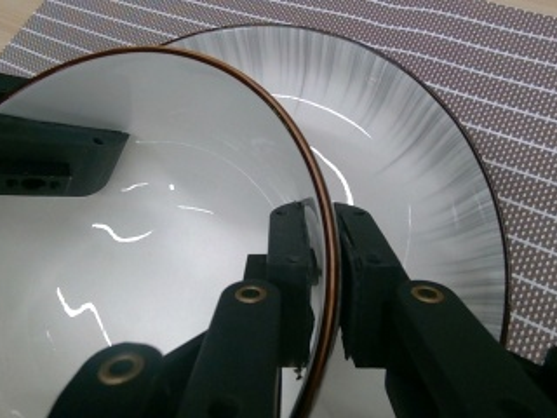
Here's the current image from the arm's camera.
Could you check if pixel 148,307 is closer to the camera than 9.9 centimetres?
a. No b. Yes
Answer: a
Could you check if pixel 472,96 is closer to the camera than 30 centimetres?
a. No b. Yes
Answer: b
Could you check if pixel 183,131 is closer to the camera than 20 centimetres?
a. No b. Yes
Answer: b
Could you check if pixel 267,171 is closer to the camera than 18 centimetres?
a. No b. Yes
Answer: b
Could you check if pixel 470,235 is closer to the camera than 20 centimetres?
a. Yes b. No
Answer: a
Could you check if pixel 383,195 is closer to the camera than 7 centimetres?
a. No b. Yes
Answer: a
